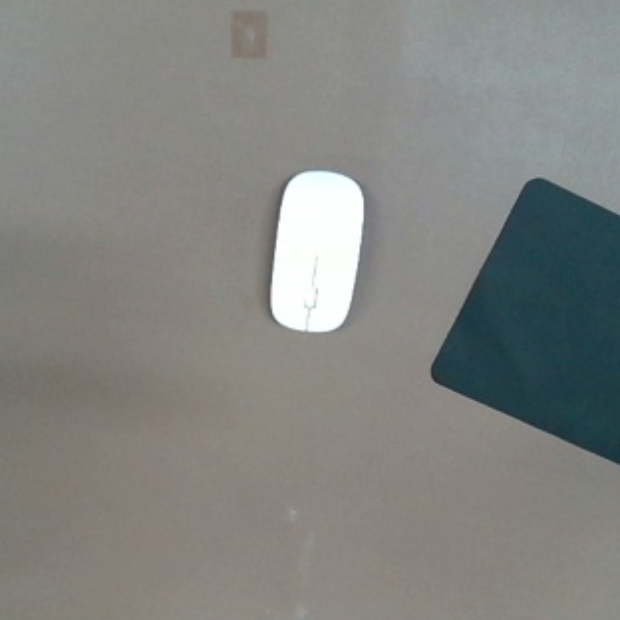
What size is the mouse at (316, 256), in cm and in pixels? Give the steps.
Real size ≈ 11.1 cm
Opposite edges: (309, 330), (325, 172)
Apparent size = √((325 - 309)² + (330 - 172)²) = 159 px
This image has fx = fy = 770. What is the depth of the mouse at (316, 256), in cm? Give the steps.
Distance = focal length × real size / apparent size = 770 × 11.1 / 159 = 53.8 cm
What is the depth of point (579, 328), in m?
0.561
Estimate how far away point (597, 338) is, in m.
0.562
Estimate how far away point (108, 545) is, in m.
0.610
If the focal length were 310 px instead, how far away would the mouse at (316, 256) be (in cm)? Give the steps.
Distance = focal length × real size / apparent size = 310 × 11.1 / 159 = 21.6 cm
